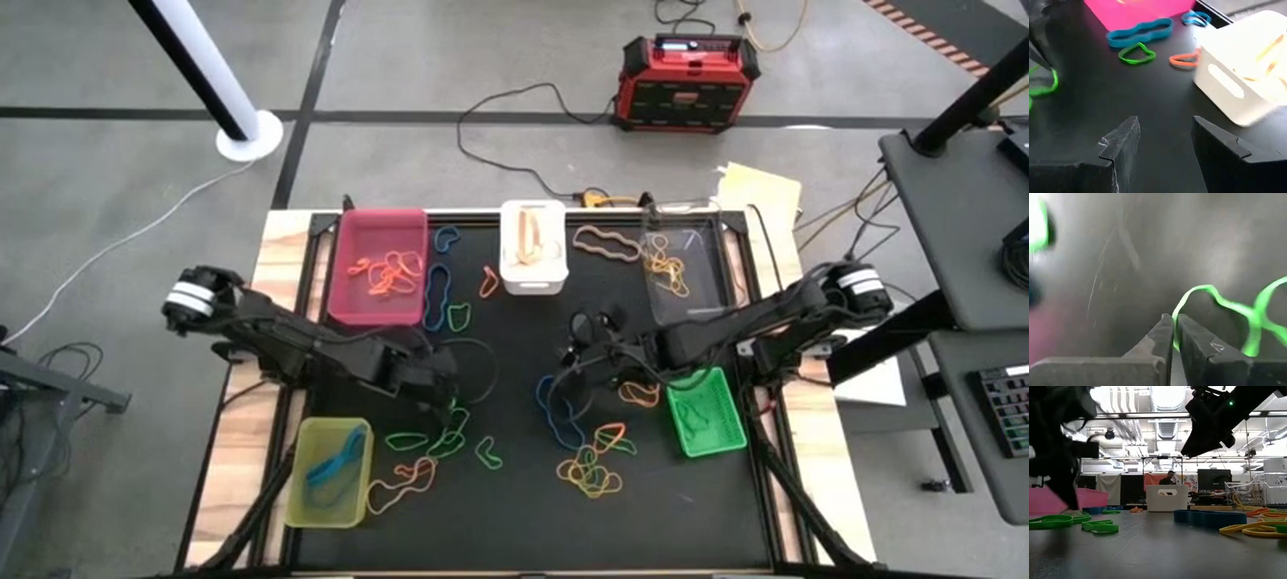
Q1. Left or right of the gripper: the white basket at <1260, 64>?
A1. right

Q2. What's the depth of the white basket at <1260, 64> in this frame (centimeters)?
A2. 33.1

